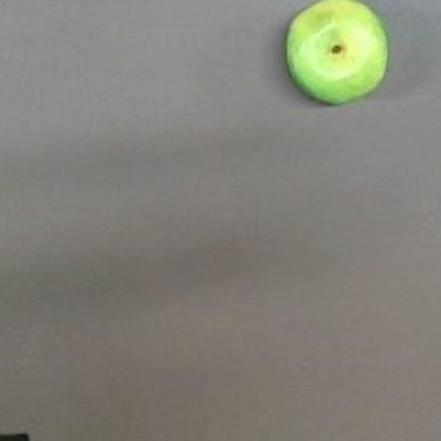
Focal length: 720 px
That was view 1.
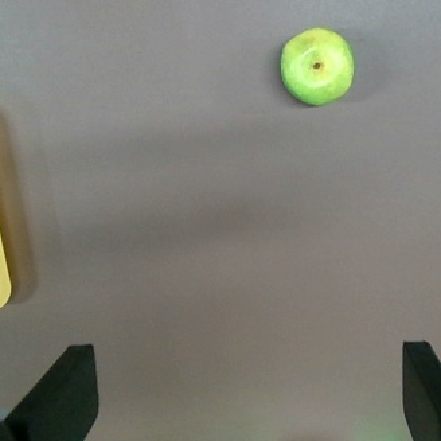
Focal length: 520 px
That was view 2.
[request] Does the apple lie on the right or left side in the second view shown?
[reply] right
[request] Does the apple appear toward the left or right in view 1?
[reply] right
